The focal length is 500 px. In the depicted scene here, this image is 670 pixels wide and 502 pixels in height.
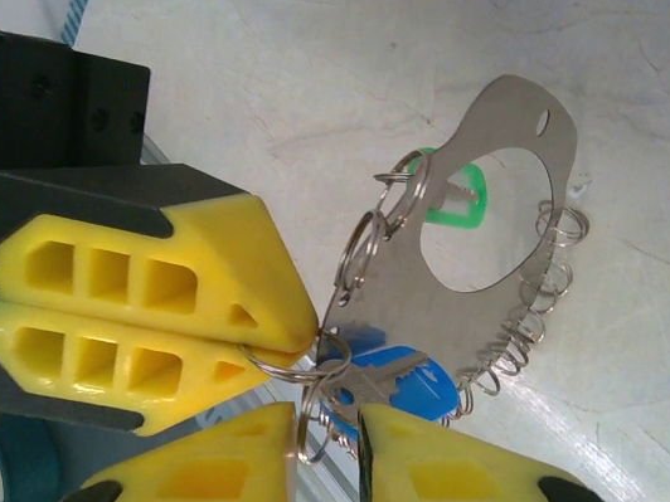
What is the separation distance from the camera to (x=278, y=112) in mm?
351

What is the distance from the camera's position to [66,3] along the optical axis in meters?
0.55

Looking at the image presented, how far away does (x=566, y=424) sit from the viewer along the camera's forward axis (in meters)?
0.24

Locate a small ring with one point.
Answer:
(301, 370)

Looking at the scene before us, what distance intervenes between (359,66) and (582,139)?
0.14 metres

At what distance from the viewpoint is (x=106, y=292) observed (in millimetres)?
96

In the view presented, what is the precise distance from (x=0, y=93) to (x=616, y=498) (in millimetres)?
285

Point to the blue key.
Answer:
[413,381]

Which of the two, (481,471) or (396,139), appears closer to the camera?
(481,471)

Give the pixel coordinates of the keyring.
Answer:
[514,317]

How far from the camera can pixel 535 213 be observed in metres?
0.25

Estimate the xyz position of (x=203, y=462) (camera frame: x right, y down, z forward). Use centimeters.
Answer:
(-1.9, 3.1, 7.1)

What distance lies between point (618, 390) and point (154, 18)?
0.45 metres

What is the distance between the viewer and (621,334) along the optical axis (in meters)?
0.23

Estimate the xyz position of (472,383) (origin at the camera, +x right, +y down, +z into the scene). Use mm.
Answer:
(75, 72, 271)

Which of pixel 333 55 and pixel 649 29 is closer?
pixel 649 29

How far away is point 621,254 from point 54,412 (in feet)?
0.76

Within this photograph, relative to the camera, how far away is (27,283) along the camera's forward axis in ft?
0.31

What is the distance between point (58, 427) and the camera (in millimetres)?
558

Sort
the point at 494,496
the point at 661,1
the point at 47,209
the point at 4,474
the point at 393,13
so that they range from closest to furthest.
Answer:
the point at 494,496 → the point at 47,209 → the point at 661,1 → the point at 393,13 → the point at 4,474
